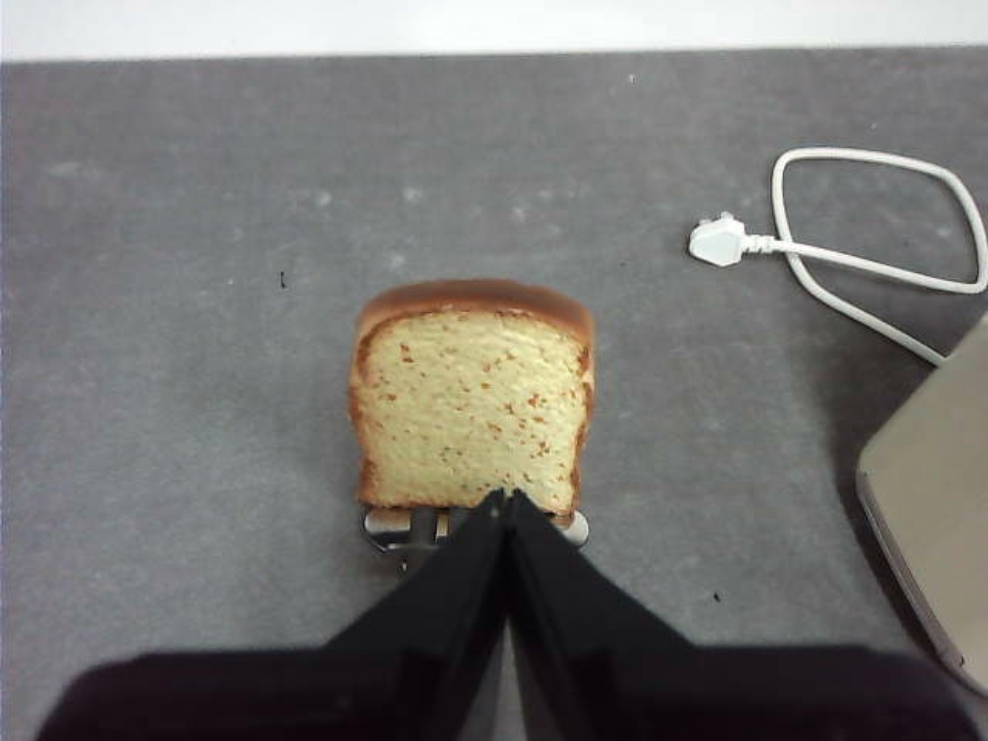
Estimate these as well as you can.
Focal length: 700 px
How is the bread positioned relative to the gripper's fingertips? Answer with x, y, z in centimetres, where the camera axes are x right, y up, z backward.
[-1.4, 2.7, -16.2]
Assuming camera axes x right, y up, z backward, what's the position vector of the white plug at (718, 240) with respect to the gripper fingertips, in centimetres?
[15.1, 12.0, -36.4]
